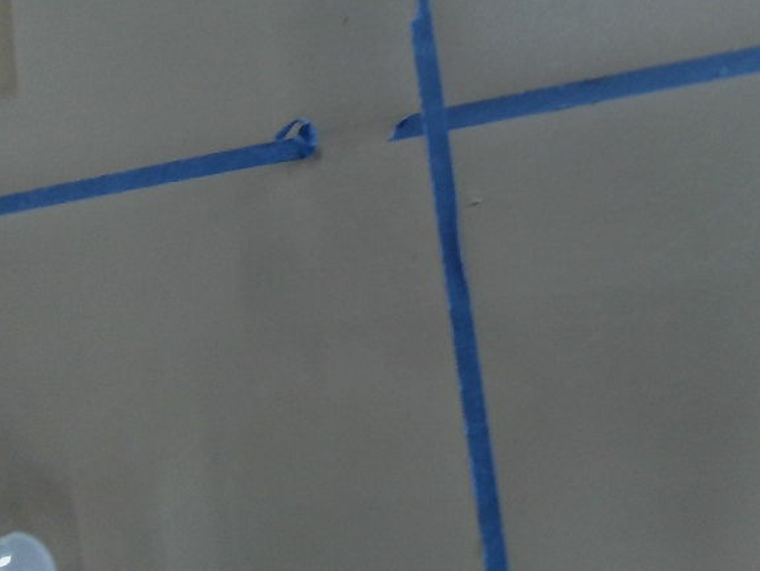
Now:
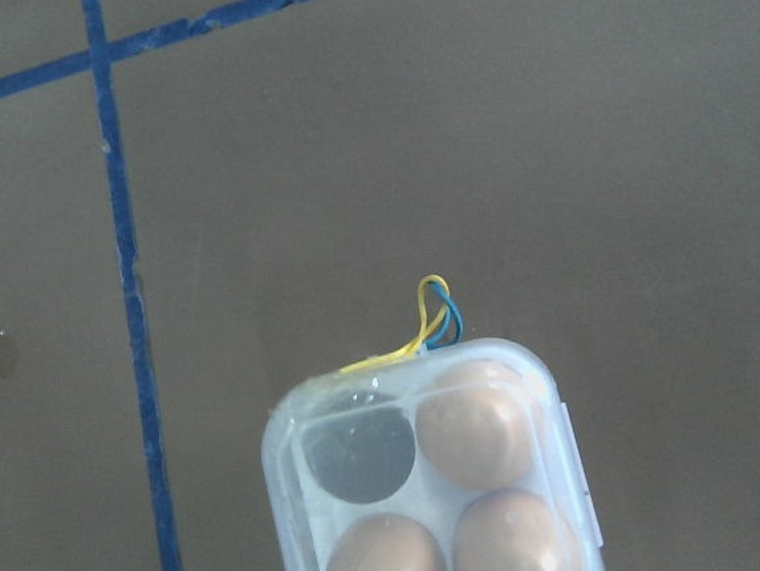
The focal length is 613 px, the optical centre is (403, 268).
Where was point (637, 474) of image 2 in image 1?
out of view
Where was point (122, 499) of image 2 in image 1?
out of view
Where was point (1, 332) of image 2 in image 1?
out of view
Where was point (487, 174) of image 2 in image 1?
[31, 390]
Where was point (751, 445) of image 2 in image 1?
out of view
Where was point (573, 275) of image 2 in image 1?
[86, 485]
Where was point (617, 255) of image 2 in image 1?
[117, 474]
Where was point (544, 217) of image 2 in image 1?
[69, 433]
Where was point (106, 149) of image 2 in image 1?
out of view
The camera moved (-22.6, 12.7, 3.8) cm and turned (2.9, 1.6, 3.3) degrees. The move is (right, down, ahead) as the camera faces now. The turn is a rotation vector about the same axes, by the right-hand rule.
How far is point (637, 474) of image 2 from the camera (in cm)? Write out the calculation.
Same point in image 1: out of view, so can't triangulate
Depth by eye: about 24.4 cm
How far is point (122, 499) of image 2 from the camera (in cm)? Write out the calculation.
Same point in image 1: out of view, so can't triangulate
Depth by eye: about 28.6 cm
